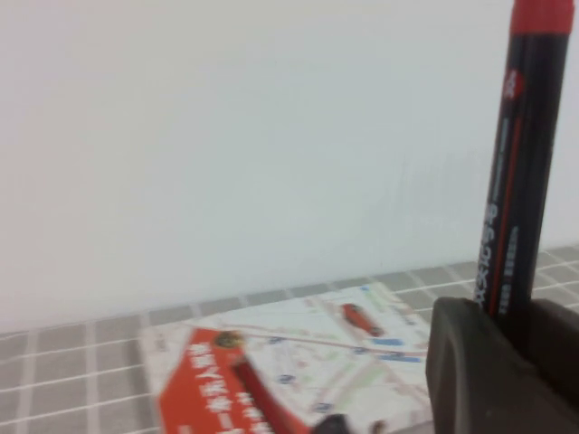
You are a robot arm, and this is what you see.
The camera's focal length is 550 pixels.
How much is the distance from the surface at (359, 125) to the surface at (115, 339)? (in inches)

12.5

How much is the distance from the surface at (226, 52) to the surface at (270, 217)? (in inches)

6.7

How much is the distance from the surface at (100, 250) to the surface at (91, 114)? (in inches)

5.2

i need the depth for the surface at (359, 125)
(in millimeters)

555

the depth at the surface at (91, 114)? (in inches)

18.6

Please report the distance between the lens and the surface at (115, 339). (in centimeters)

51.7

